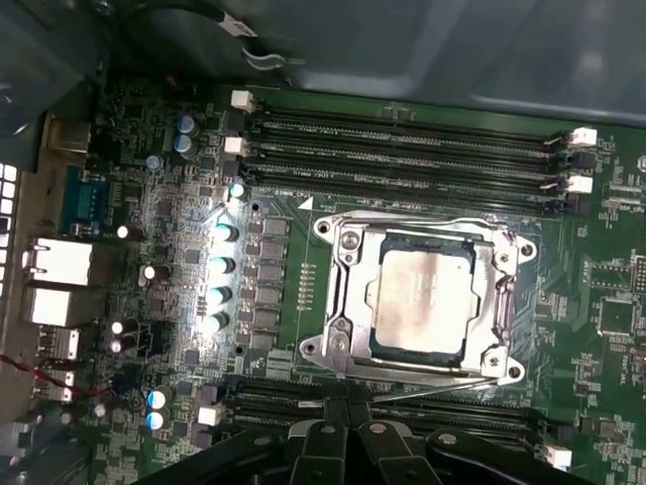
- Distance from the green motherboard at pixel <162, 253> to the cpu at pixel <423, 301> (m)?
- ~0.123 meters
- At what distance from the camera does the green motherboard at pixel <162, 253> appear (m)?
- ~0.188 meters
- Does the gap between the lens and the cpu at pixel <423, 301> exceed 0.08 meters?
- yes
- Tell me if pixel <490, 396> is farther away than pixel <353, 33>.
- yes
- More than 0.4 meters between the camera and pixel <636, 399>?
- no
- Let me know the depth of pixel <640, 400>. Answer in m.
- ~0.185 meters
